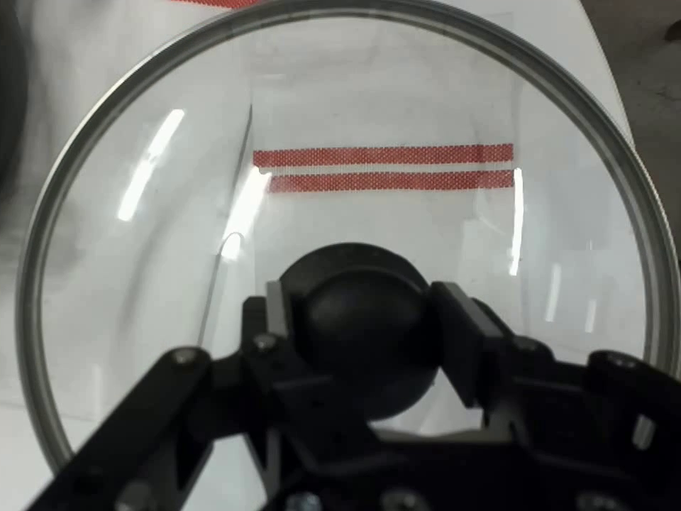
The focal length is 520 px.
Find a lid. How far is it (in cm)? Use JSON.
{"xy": [333, 121], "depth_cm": 29.2}
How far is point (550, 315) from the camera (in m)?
0.28
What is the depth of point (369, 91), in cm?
29.2
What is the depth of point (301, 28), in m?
0.30
